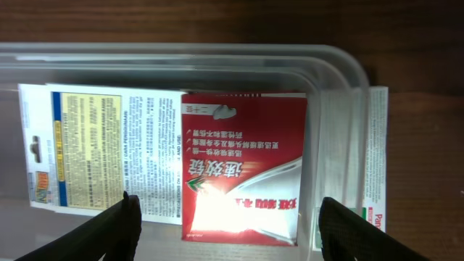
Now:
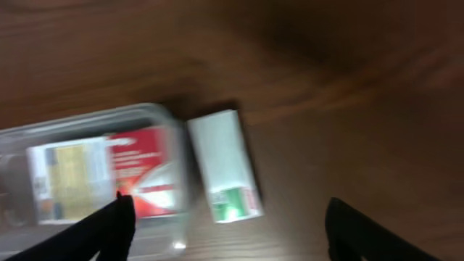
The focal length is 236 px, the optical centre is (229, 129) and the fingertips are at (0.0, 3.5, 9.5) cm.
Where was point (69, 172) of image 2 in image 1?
[93, 139]
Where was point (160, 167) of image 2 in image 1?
[276, 169]
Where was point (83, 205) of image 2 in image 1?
[109, 192]
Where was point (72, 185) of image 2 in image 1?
[94, 159]
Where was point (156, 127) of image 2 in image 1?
[303, 97]
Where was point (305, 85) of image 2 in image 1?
out of view
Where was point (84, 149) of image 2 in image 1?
[123, 106]
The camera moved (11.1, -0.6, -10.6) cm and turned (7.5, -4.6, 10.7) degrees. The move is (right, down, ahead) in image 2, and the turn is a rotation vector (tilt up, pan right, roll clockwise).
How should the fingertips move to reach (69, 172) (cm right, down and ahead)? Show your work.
Same point in image 1: (93, 139)
Lens distortion: small
Corrected for the turn = (93, 139) rotated by (-7.5, 4.6, -10.7) degrees = (122, 192)
Parallax in x = 122 - 69 = 53 px
Pixels from centre = 122 - 229 = -107 px
Depth = (focal length * move right - pixels from centre * move ahead) / parallax = (236 * 11.1 - (-107) * (-10.6)) / 53 = (2619.6 - 1134.2) / 53 = 1485.4 / 53 = 28.0 cm
Right of the camera ≈ -19.2 cm
Down from the camera ≈ 5.2 cm
Offset = (right, down, depth) - fingertips = (-19.2, 5.2, 28.0) - (0.0, 3.5, 9.5) = (-19.2, 1.7, 18.5) cm
Would the fingertips close on that exact spot? no
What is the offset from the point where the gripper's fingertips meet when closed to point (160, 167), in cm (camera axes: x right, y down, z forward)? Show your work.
Same point in image 1: (276, 169)
Lens distortion: small
Corrected for the turn = (276, 169) rotated by (-7.5, 4.6, -10.7) degrees = (308, 191)
Parallax in x = 308 - 160 = 148 px
Pixels from centre = 308 - 229 = 79 px
Depth = (focal length * move right - pixels from centre * move ahead) / parallax = (236 * 11.1 - 79 * (-10.6)) / 148 = (2619.6 - (-837.4)) / 148 = 3457 / 148 = 23.4 cm
Right of the camera = (x - centre x) * depth / focal length = (160 - 229) * 23.4 / 236 = -6.8 cm
Down from the camera = (y - centre y) * depth / focal length = (167 - 129) * 23.4 / 236 = 3.8 cm
Offset = (right, down, depth) - fingertips = (-6.8, 3.8, 23.4) - (0.0, 3.5, 9.5) = (-6.8, 0.3, 13.9) cm
Would the fingertips close on that exact spot? no
